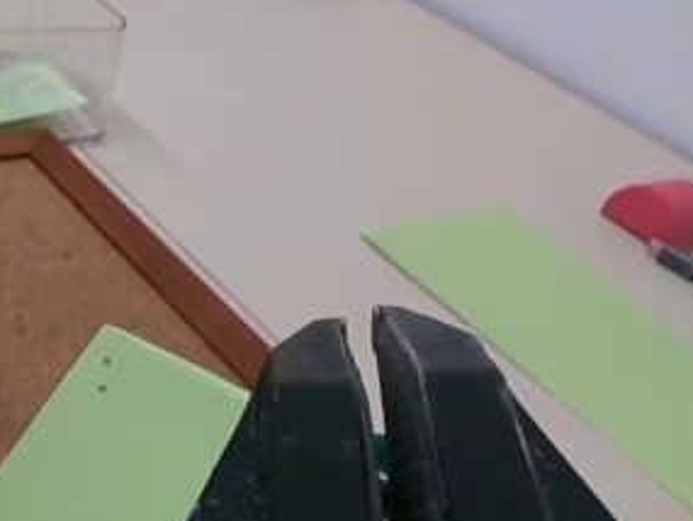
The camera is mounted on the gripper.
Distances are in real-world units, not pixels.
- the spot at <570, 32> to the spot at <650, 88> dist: 0.07 m
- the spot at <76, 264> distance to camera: 0.32 m
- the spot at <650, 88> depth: 0.65 m
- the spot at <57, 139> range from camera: 0.38 m
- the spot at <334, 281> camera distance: 0.37 m
